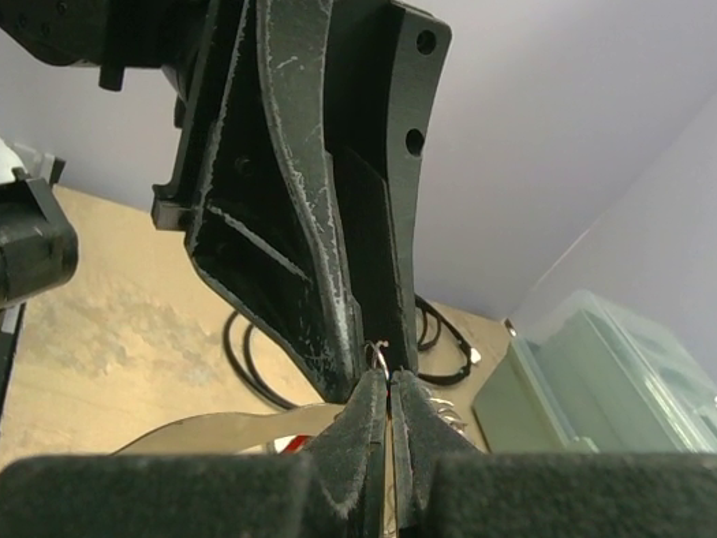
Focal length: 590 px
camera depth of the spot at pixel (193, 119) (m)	0.192
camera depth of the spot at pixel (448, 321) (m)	0.910
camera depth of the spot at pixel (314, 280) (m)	0.168
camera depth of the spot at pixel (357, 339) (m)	0.164
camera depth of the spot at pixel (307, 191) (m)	0.168
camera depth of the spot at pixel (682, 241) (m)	0.816
